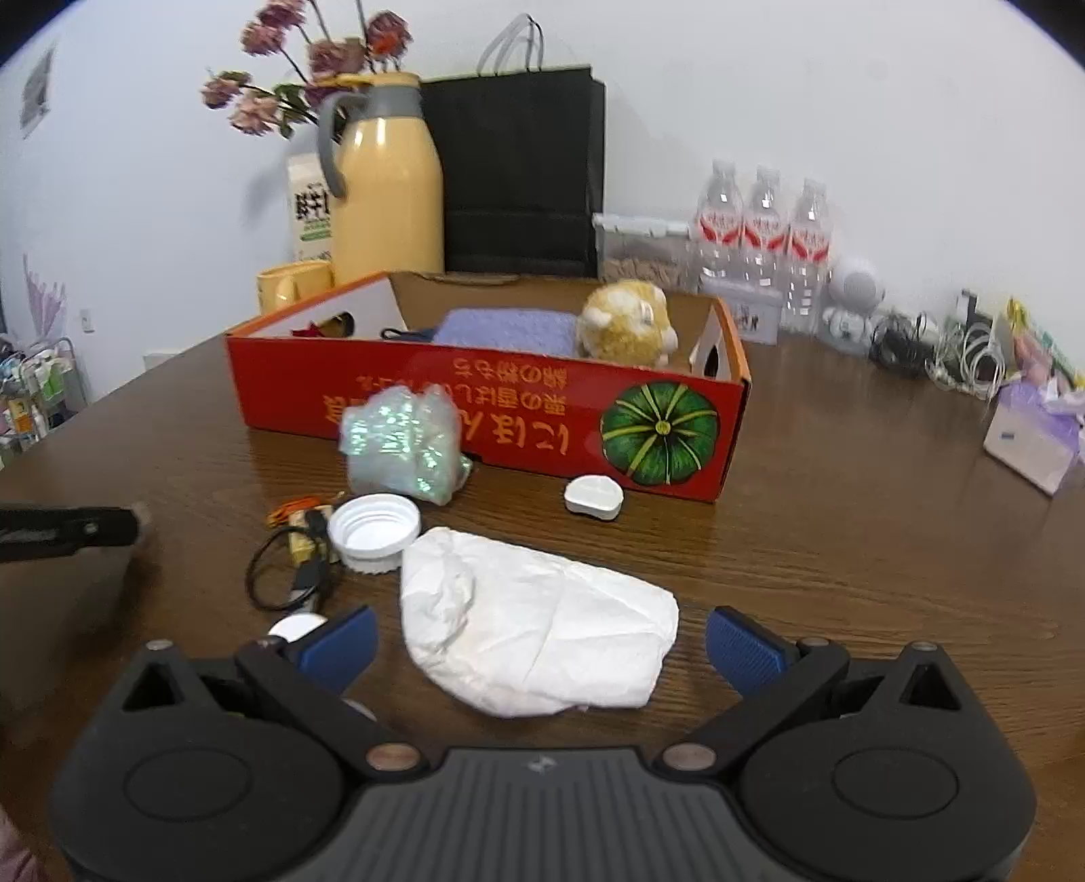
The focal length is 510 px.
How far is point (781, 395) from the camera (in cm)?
40.6
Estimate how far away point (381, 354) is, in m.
0.257
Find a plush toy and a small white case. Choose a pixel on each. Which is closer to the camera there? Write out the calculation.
Plush toy: at (626, 322), depth ≈ 27.6 cm
Small white case: at (593, 496), depth ≈ 24.3 cm
Depths: 24.3 < 27.6
Closer: small white case
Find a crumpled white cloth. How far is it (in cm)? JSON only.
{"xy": [535, 631], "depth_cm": 17.4}
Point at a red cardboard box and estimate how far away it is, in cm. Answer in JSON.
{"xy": [474, 406], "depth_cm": 26.2}
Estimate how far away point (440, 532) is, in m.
0.215
